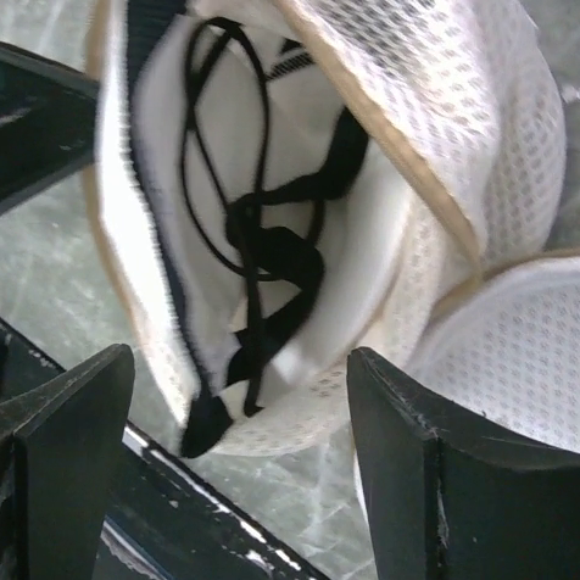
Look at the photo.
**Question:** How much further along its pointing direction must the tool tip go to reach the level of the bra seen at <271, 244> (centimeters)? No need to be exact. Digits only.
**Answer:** 7

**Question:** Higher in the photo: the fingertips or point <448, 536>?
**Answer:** the fingertips

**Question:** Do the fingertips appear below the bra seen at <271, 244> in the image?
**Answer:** yes

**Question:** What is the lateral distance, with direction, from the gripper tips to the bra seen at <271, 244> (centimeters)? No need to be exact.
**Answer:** 1 right

